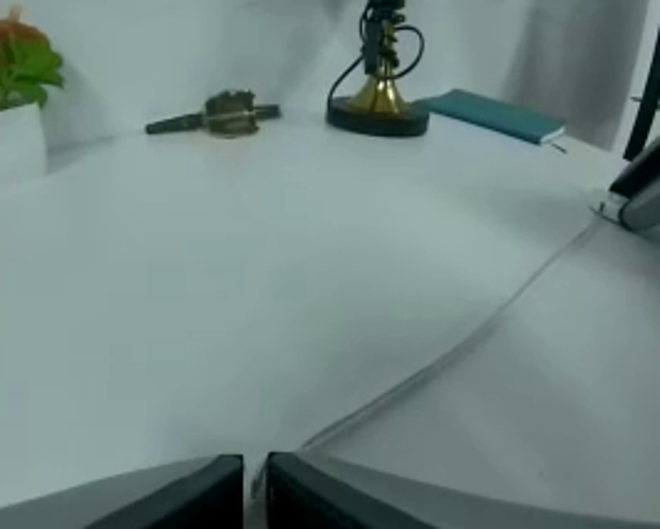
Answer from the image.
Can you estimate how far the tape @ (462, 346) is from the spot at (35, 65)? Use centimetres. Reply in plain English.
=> The real-world distance between the spot at (35, 65) and the tape @ (462, 346) is approximately 38.3 centimetres.
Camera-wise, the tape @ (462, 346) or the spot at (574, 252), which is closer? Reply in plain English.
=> When the tape @ (462, 346) and the spot at (574, 252) are compared by distance to the camera, the closer is the tape @ (462, 346).
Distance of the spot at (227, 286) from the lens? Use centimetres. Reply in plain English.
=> The range from the camera to the spot at (227, 286) is 19.6 centimetres.
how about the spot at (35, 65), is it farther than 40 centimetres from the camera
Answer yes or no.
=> No
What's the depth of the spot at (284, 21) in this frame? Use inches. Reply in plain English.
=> Relative to the camera, the spot at (284, 21) sits at a depth of 17.0 inches.
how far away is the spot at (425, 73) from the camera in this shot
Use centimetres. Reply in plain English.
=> From the viewpoint of this photo, the spot at (425, 73) is 63.9 centimetres away.
